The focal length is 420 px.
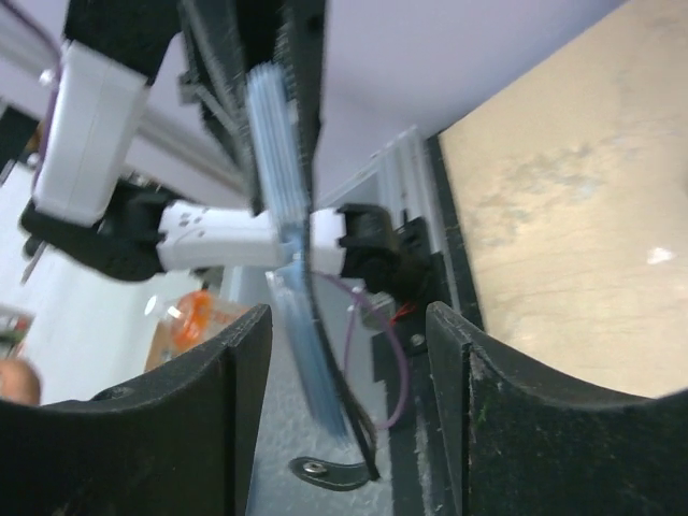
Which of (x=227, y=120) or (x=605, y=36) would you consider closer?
(x=227, y=120)

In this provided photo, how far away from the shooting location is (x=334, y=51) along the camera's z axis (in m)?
0.608

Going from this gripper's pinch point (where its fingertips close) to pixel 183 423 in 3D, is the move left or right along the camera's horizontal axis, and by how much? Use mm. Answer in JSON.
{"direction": "left", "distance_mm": 27}

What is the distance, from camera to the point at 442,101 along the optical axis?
681 mm

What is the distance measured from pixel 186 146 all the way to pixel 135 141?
0.258 ft

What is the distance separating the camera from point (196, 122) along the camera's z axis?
0.699 m

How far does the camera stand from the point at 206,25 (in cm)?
17.7

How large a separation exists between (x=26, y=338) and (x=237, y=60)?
9.111 feet

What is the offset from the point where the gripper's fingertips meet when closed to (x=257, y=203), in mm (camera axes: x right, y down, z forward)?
(-41, -43, 42)

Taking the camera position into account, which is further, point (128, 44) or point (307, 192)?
point (128, 44)

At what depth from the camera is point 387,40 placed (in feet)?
1.957

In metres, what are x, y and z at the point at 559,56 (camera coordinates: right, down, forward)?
(0.281, -0.279, 0.562)

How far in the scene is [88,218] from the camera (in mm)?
386

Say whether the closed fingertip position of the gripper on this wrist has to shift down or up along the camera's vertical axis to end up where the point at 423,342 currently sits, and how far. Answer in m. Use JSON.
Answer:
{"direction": "down", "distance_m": 0.081}

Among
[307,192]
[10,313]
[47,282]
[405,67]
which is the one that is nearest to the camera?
[307,192]

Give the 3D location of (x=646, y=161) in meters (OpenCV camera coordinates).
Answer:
(0.300, -0.103, 0.423)

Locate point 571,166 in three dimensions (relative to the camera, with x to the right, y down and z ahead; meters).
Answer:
(0.254, -0.113, 0.483)

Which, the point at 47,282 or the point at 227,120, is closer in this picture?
the point at 227,120

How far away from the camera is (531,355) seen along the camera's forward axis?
1.407 feet

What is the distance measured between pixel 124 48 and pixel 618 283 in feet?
1.471

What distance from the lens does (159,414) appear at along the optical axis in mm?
62

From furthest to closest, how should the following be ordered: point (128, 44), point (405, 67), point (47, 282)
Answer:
1. point (47, 282)
2. point (405, 67)
3. point (128, 44)

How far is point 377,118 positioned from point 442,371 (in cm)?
64.7

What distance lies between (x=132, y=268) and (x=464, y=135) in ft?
1.599

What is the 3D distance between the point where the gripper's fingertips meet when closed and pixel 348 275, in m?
0.347

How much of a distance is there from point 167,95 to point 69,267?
7.784 feet

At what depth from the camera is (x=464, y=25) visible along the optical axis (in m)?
0.582
